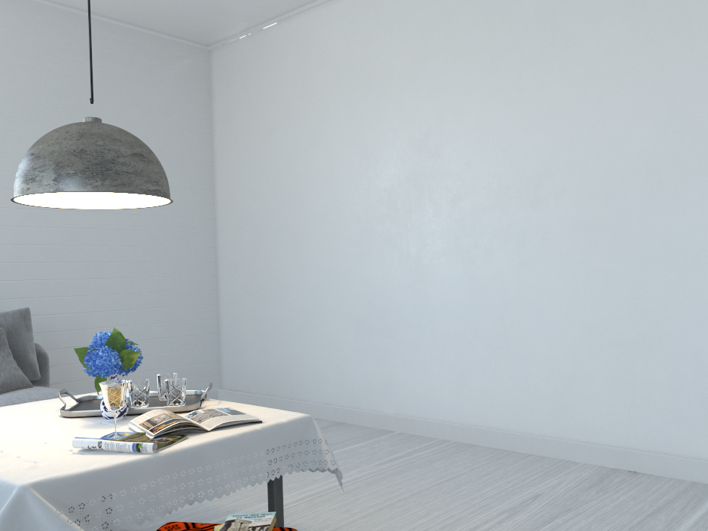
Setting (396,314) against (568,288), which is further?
(396,314)

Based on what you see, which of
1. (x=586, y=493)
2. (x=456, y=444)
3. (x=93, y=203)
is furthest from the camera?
(x=456, y=444)

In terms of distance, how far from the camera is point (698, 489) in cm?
375

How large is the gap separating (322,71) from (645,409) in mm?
3763

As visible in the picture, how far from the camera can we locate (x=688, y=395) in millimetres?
3935

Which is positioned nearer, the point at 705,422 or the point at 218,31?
the point at 705,422

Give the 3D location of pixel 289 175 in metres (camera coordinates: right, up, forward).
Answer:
(-0.60, 0.83, 6.19)

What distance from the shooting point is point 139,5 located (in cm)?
586

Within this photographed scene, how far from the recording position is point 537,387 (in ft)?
15.0

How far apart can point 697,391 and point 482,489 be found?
138 centimetres

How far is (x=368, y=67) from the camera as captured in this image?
218 inches

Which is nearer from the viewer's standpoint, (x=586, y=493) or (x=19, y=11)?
(x=586, y=493)

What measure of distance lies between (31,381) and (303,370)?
7.40 ft

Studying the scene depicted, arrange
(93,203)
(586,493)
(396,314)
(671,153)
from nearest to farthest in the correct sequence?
(93,203) → (586,493) → (671,153) → (396,314)

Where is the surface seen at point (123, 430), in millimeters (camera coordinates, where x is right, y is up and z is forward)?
(-864, -618, 2479)

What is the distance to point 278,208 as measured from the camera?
20.6 feet

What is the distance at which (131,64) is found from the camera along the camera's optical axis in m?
6.30

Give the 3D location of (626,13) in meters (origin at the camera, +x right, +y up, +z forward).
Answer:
(1.68, 1.55, 4.17)

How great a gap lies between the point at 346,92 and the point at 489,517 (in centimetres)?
367

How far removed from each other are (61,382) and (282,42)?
143 inches

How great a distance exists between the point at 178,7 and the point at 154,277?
2.46 meters

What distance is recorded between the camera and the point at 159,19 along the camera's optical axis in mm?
6191

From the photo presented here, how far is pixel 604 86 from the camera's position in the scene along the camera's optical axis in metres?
4.25
